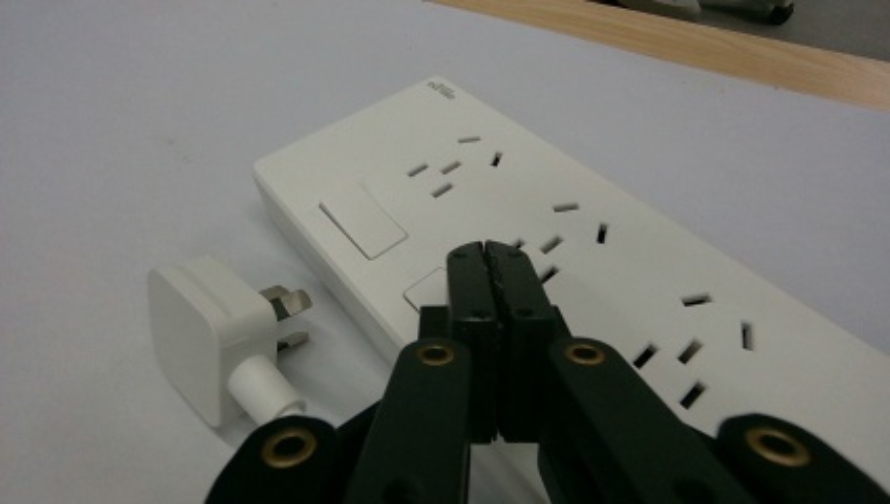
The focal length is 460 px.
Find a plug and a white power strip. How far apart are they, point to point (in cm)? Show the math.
Plug: at (215, 318), depth ~ 10.2 cm
White power strip: at (425, 177), depth ~ 14.9 cm
Difference across the image ~ 6.0 cm
Depth difference = 14.9 - 10.2 = 4.7 cm
Distance = sqrt(difference across the image**2 + depth difference**2) = sqrt(6.0**2 + 4.7**2) = 7.6 cm
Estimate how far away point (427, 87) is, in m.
0.183
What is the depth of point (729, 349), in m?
0.108
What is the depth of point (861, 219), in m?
0.165
